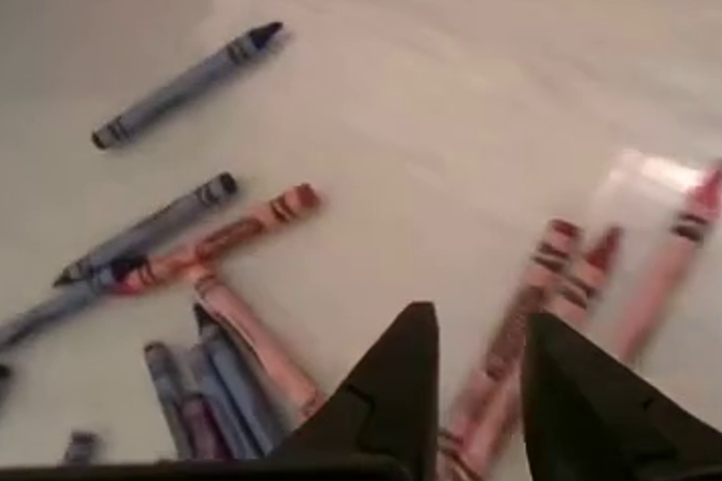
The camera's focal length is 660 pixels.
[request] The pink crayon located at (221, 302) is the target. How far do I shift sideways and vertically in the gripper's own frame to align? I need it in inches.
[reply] Left by 3.2in; down by 2.1in.
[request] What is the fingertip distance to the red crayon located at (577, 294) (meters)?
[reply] 0.089m.
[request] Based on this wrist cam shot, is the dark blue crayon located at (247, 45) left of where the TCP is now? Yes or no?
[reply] Yes.
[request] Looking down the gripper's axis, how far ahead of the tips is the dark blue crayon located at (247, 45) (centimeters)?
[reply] 18.7cm.
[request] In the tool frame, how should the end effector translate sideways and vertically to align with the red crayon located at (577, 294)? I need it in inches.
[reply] Right by 1.4in; down by 1.2in.
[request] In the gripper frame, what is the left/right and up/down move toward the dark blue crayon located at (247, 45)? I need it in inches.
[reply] Left by 3.2in; up by 1.2in.
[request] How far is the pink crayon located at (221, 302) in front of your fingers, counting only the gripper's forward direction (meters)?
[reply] 0.116m.
